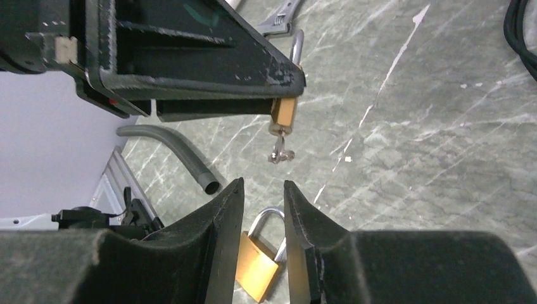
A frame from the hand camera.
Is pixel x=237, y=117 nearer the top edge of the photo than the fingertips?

Yes.

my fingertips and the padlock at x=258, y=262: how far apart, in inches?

The padlock at x=258, y=262 is 7.7 in away.

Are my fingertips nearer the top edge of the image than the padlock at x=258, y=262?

Yes.

